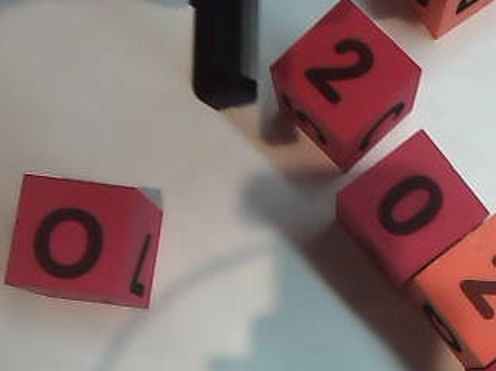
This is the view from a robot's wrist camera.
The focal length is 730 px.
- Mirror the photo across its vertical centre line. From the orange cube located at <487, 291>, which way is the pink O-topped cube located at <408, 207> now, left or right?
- Right
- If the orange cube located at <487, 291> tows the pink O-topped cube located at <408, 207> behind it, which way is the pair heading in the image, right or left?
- Right
